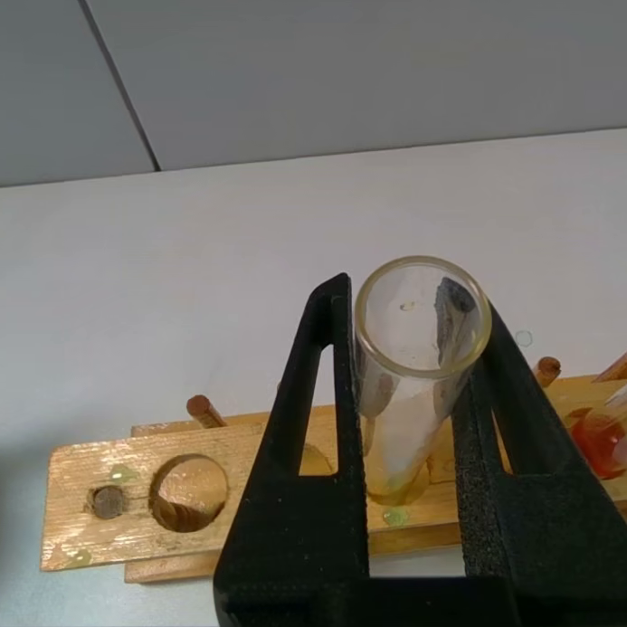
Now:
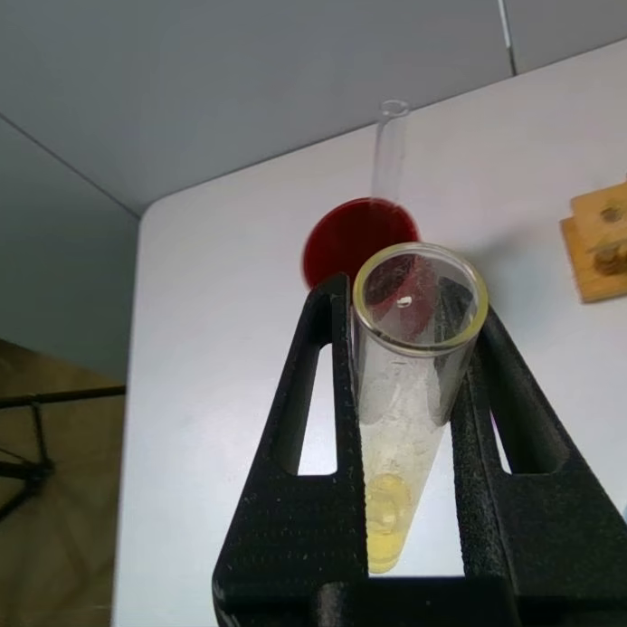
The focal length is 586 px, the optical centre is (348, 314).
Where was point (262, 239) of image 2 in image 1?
out of view
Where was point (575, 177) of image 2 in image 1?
[190, 342]
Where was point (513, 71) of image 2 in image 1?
[148, 162]
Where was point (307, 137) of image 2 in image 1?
out of view
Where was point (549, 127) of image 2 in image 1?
[176, 254]
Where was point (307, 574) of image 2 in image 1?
on the gripper
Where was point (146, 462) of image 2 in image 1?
out of view
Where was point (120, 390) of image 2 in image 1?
out of view
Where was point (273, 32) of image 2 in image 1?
out of view
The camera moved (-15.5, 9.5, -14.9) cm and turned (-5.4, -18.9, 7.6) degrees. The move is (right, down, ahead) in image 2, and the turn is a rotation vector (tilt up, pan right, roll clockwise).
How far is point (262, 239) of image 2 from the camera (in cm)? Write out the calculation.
In image 1: out of view, so can't triangulate
Depth by eye: about 54.7 cm
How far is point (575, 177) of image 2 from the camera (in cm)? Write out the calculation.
In image 1: (190, 342)
Lens distortion: small
Corrected for the turn = (190, 342) rotated by (5.4, 18.9, -7.6) degrees = (388, 294)
Shift in x = 388 - 575 = -187 px
Pixels from centre = 388 - 348 = 40 px
Depth = (focal length * move right - pixels from centre * move ahead) / shift = (586 * (-15.5) - 40 * (-14.9)) / (-187) = (-9083 - (-596)) / (-187) = -8487 / (-187) = 45.4 cm
